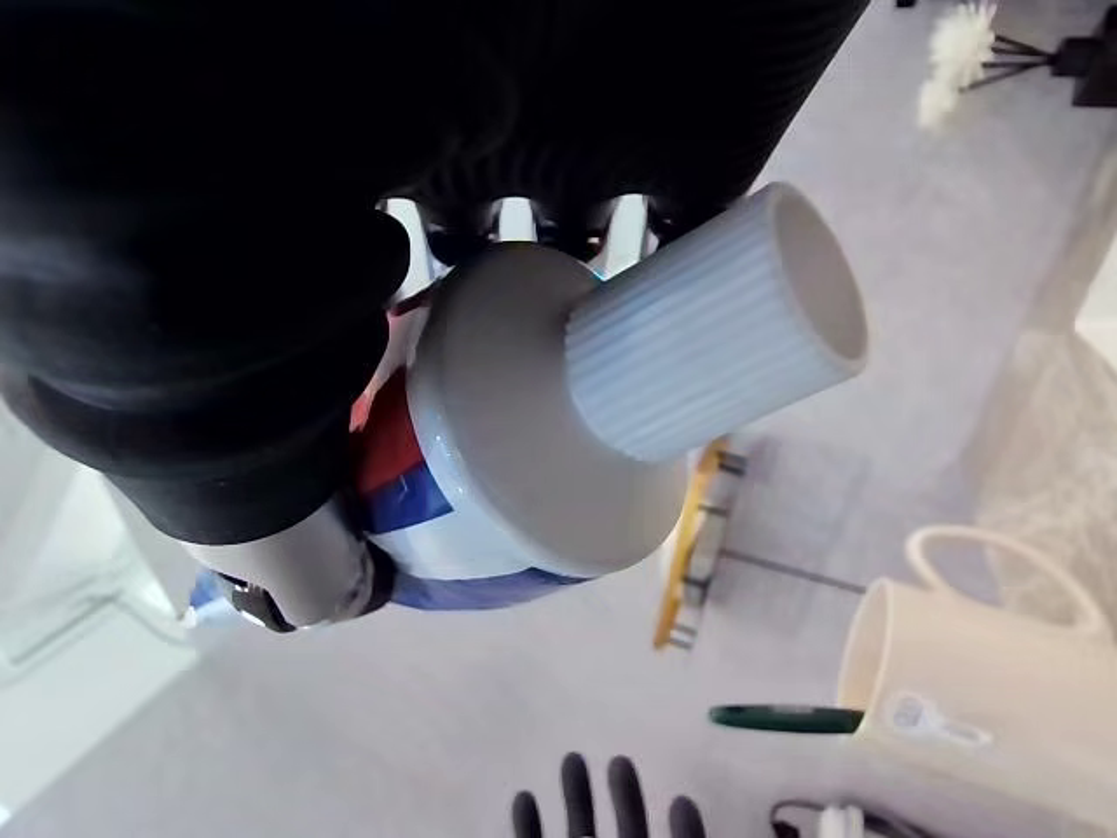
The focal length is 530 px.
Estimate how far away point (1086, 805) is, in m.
0.189
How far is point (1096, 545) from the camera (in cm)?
27.5
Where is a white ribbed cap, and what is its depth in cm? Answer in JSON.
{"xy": [739, 322], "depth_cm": 7.0}
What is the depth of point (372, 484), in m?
0.096
